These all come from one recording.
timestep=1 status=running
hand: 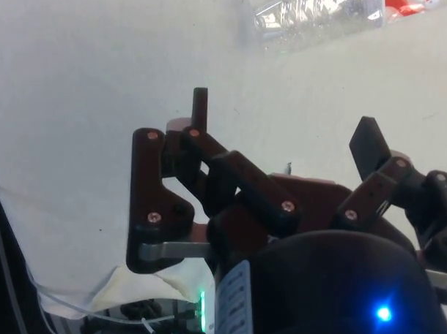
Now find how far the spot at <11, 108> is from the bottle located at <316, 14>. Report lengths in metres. 0.338 meters
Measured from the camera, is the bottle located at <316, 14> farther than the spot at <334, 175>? No
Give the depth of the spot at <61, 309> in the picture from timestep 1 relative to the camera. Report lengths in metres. 0.752 meters
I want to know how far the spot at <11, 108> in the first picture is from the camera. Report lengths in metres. 0.495 meters
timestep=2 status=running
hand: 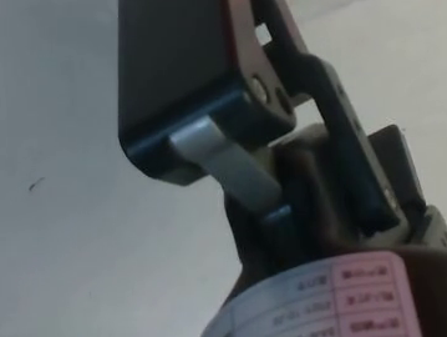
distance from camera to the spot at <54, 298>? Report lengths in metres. 0.554 meters
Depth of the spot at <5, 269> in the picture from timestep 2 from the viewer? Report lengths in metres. 0.522 meters
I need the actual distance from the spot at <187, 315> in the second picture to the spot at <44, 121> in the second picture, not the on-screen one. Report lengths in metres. 0.213 meters
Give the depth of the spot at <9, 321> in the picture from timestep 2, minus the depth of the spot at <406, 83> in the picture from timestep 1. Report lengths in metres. 0.078 meters
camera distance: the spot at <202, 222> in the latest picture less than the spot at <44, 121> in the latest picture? No
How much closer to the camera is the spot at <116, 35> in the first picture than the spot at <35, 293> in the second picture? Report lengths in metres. 0.104 meters
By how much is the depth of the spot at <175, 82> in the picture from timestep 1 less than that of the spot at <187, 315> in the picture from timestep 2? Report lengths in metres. 0.093 meters
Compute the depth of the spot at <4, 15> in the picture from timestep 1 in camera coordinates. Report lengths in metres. 0.425 meters
